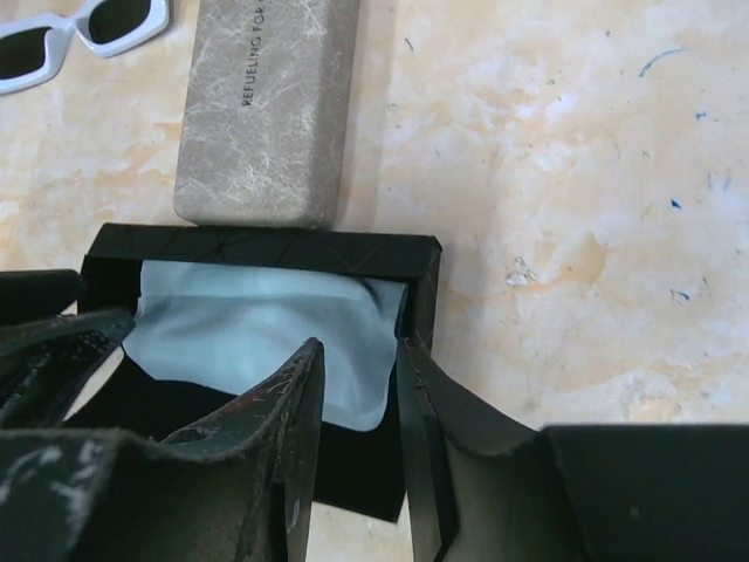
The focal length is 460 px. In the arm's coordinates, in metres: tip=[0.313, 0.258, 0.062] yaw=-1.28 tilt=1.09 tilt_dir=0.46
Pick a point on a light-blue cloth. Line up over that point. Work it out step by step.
Light-blue cloth: at (217, 327)
Where the gripper would land: (392, 351)
Gap right in the picture ≈ -0.081 m
Gap up in the picture ≈ 0.012 m
Picture right, in the arm's axes = (cos(yaw), sin(yaw)) = (cos(-1.28), sin(-1.28)) = (0.287, -0.958)
Picture up, in the arm's axes = (-sin(yaw), cos(yaw)) = (0.958, 0.287)
Move = gap right * picture right + gap up * picture up = -0.081 * (0.287, -0.958) + 0.012 * (0.958, 0.287) = (-0.012, 0.081) m
Target = tip + move = (0.313, 0.258) + (-0.012, 0.081) = (0.301, 0.339) m
Distance to move = sqrt((-0.012)^2 + 0.081^2) = 0.082 m
Lined up already (within 0.02 m)? 0.082 >= 0.02, so no
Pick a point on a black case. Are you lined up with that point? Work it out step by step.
Black case: at (359, 465)
Where the gripper would land: (392, 351)
Gap right in the picture ≈ -0.012 m
Gap up in the picture ≈ -0.044 m
Picture right, in the arm's axes = (cos(yaw), sin(yaw)) = (cos(-1.28), sin(-1.28)) = (0.287, -0.958)
Picture up, in the arm's axes = (-sin(yaw), cos(yaw)) = (0.958, 0.287)
Move = gap right * picture right + gap up * picture up = -0.012 * (0.287, -0.958) + (-0.044) * (0.958, 0.287) = (-0.046, -0.001) m
Target = tip + move = (0.313, 0.258) + (-0.046, -0.001) = (0.267, 0.257) m
Distance to move = sqrt((-0.046)^2 + (-0.001)^2) = 0.046 m
Lined up (within 0.02 m)? 0.046 >= 0.02, so no
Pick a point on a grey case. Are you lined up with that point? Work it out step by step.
Grey case: at (266, 110)
Where the gripper would land: (392, 351)
Gap right in the picture ≈ -0.045 m
Gap up in the picture ≈ 0.097 m
Picture right, in the arm's axes = (cos(yaw), sin(yaw)) = (cos(-1.28), sin(-1.28)) = (0.287, -0.958)
Picture up, in the arm's axes = (-sin(yaw), cos(yaw)) = (0.958, 0.287)
Move = gap right * picture right + gap up * picture up = -0.045 * (0.287, -0.958) + 0.097 * (0.958, 0.287) = (0.080, 0.071) m
Target = tip + move = (0.313, 0.258) + (0.080, 0.071) = (0.393, 0.329) m
Distance to move = sqrt(0.080^2 + 0.071^2) = 0.107 m
Lined up (within 0.02 m)? 0.107 >= 0.02, so no
